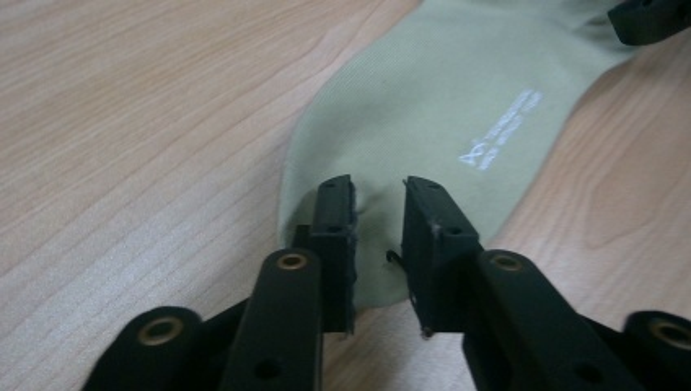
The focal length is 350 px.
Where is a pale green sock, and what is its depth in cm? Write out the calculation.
Pixel: (445, 106)
Edges: (357, 55), (529, 185)
Span in the image = √((529 - 357)² + (185 - 55)²) = 216 px
Real span ≈ 7.7 cm
Distance from the camera = focal length · real span / span in the image = 350 · 7.7 / 216 = 12.5 cm
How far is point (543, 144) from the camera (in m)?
0.136
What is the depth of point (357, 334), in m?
0.107
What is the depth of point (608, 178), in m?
0.137
